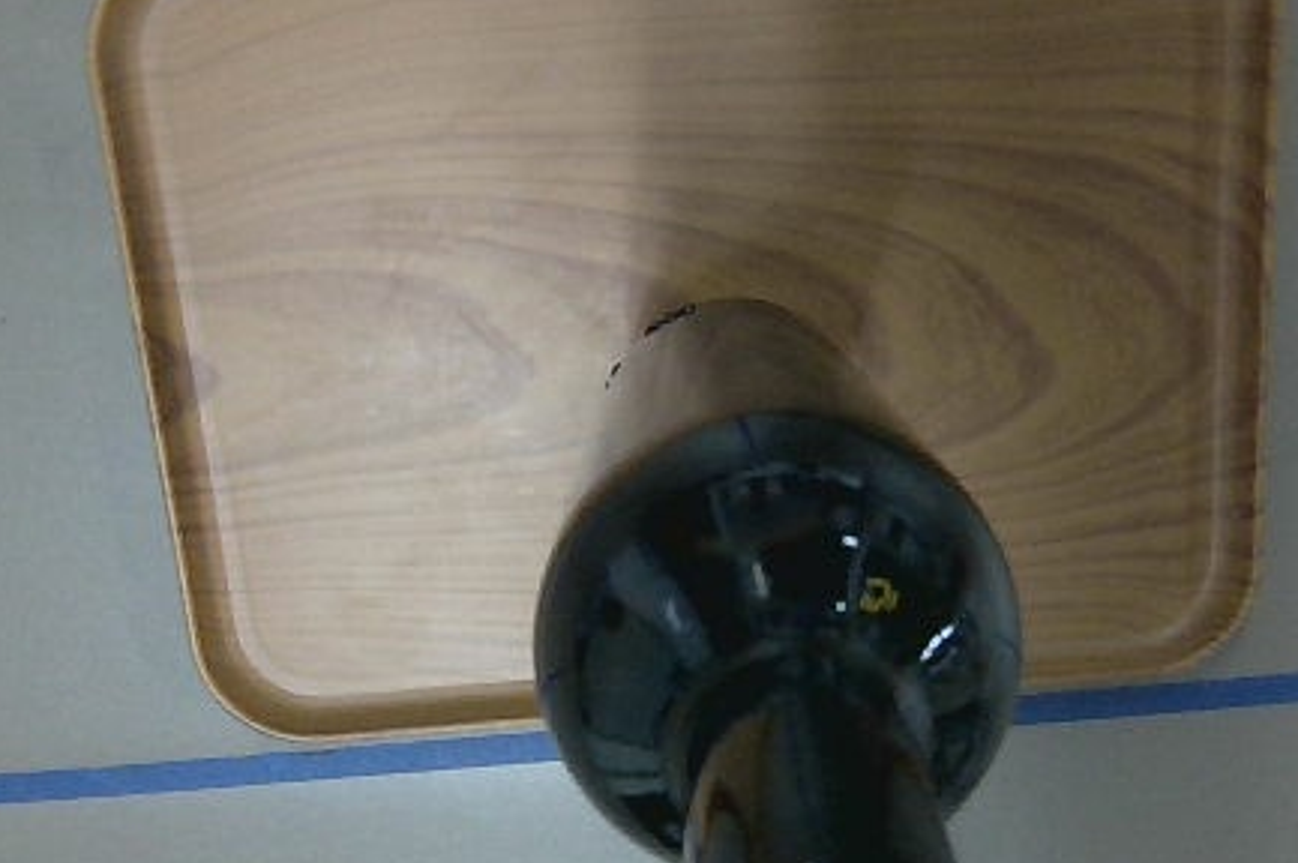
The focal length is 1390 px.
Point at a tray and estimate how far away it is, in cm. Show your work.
Position in the image: (951, 118)
Endpoints: (142, 344), (1266, 269)
Size in the image = sqrt((1266 - 142)^2 + (344 - 269)^2) = 1126 px
Actual size ≈ 31.4 cm
Distance = focal length * actual size / size in the image = 1390 * 31.4 / 1126 = 38.8 cm
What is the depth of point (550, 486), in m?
0.40
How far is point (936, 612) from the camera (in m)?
0.19
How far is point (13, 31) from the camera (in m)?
0.36
